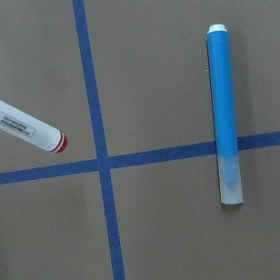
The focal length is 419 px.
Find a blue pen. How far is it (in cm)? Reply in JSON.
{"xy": [224, 103], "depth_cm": 31.0}
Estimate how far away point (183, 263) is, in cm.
32.4
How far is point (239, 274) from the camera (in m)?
0.31
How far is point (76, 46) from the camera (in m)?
0.37
